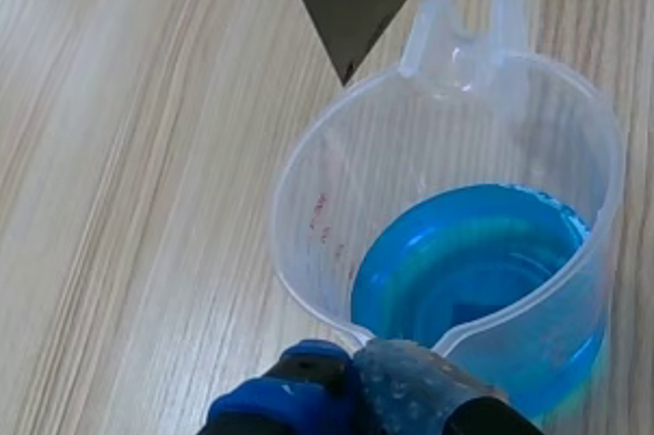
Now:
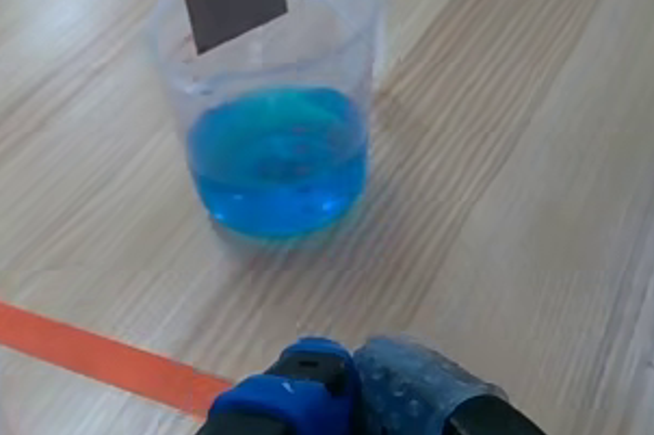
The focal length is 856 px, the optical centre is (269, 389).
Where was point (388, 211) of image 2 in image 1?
[645, 321]
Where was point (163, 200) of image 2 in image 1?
hidden
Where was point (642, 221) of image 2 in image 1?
out of view
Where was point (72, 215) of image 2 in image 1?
out of view
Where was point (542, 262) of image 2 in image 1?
out of view
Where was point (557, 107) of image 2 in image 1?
out of view
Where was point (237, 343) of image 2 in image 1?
out of view
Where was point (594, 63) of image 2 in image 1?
out of view
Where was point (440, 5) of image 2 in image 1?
out of view
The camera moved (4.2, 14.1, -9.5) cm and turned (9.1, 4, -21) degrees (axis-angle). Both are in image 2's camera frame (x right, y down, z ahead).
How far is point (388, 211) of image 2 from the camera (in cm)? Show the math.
In image 1: (645, 321)
Lens distortion: small
With the camera's turn undone = (645, 321) rotated by (-9.1, -4, 21) degrees = (556, 581)
Parallax in y = 581 − 211 = 370 px
Pixels from centre = 581 − 389 = 192 px
Depth = (focal length × move down − pixels from centre × move ahead) / parallax = (856 × 14.1 − 192 × (-9.5)) / 370 = (12069.6 − (-1824)) / 370 = 13893.6 / 370 = 37.6 cm
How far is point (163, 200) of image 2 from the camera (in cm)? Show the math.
In image 1: hidden, so can't triangulate
Depth ≈ 40.0 cm
